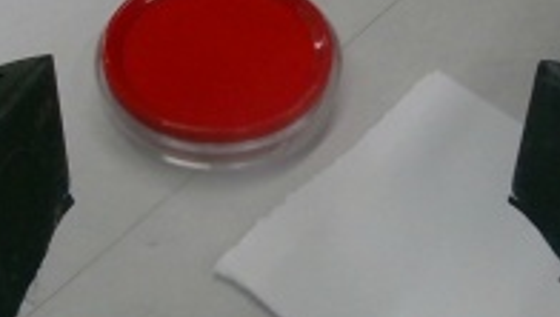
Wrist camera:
Prompt: distance camera the spot at [410, 269]
(A) 17.8 cm
(B) 53.6 cm
(C) 92.8 cm
(D) 30.9 cm
Response: A

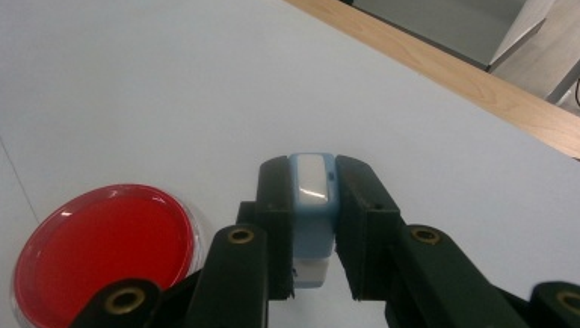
Prompt: distance camera the spot at [536, 68]
(A) 156.7 cm
(B) 227.0 cm
(C) 108.2 cm
(D) 74.7 cm
Response: A

